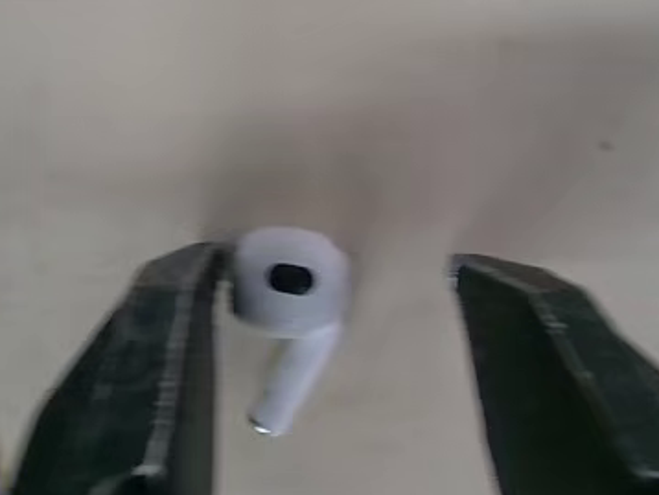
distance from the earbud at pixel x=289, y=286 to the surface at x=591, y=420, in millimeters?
~45 mm
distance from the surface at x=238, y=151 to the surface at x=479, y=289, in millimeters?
~36 mm
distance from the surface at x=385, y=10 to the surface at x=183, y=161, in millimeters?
~33 mm
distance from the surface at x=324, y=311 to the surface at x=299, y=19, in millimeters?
~40 mm
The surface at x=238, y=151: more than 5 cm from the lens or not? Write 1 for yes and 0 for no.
1
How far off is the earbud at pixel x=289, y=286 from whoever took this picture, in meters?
~0.100 m
